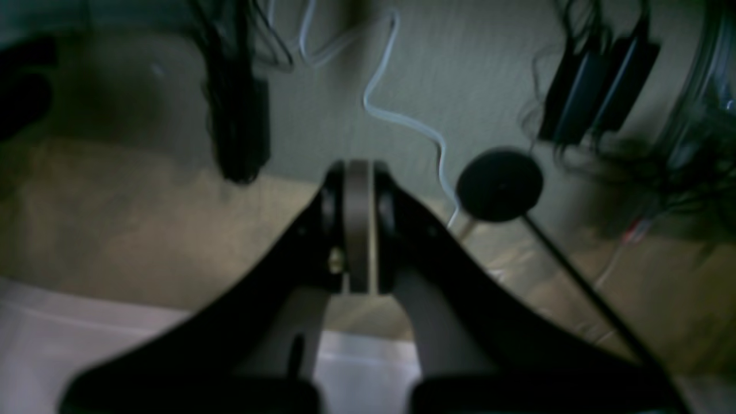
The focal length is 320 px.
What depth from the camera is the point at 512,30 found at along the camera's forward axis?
1.292ft

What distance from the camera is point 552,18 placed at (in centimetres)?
38.6
